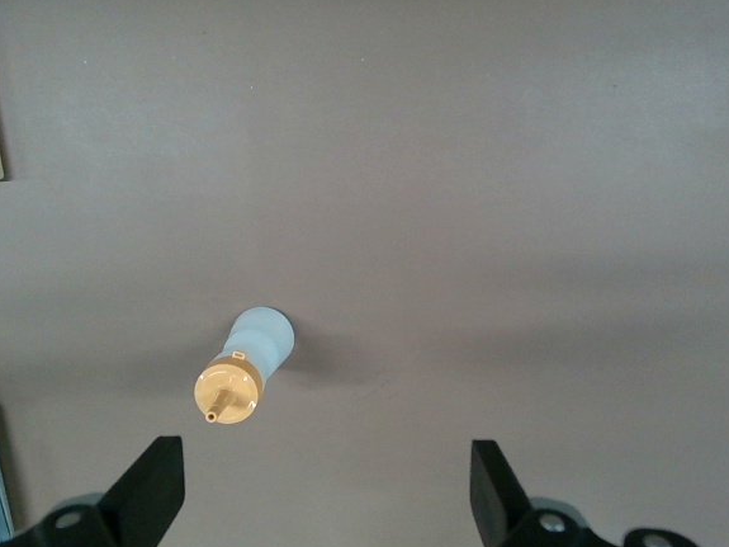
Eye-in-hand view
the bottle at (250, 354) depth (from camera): 43.0 centimeters
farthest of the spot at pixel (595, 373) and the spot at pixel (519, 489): the spot at pixel (595, 373)
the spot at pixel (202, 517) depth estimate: 60.6 centimeters
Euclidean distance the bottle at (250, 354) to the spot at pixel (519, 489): 34.0 centimeters
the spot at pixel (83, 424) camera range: 58.6 centimeters
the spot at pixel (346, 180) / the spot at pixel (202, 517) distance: 44.9 centimeters
